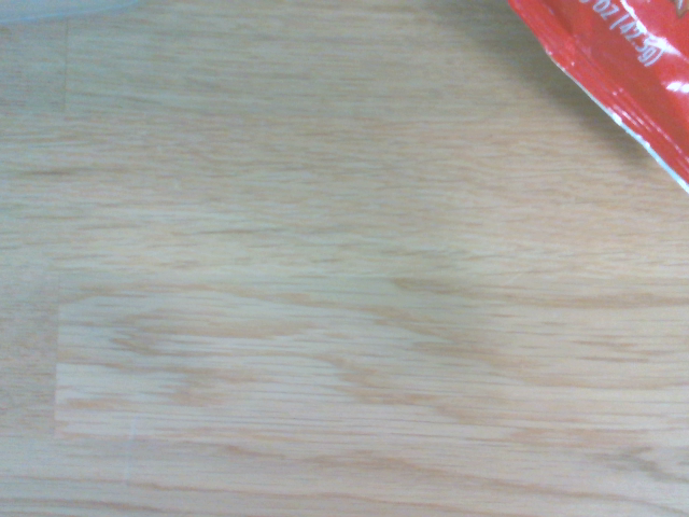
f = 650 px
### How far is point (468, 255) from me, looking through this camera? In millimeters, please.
Maybe 238 millimeters.

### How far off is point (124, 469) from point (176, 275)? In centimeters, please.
They're about 7.4 centimeters apart.

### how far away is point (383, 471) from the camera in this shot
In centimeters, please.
Looks like 24.3 centimeters.

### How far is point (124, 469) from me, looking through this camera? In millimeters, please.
Close to 241 millimeters.

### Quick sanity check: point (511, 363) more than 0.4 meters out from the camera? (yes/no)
no

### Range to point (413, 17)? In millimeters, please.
That's 232 millimeters.

